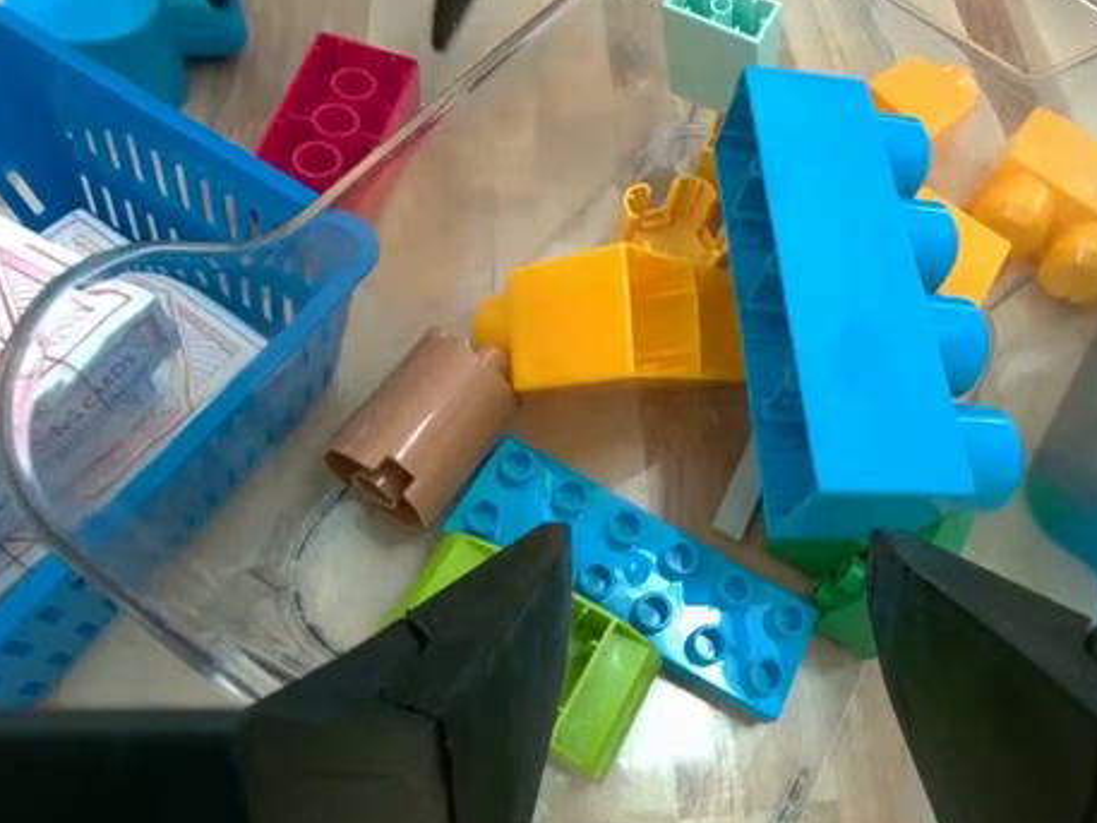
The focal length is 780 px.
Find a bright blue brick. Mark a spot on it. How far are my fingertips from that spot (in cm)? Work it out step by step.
Where the fingertips would meet: at (725, 559), depth ≈ 10.9 cm
Bright blue brick: at (726, 622), depth ≈ 20.1 cm
Ahead = object depth - fingertip depth = 20.1 - 10.9 = 9.2 cm
Right of the fingertips ≈ 0.9 cm
Down from the fingertips ≈ 3.2 cm
Total distance = √(ahead² + right² + down²) = √(9.2² + 0.9² + 3.2²) = 9.8 cm
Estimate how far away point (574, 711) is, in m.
0.172
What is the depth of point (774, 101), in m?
0.213
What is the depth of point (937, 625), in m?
0.084
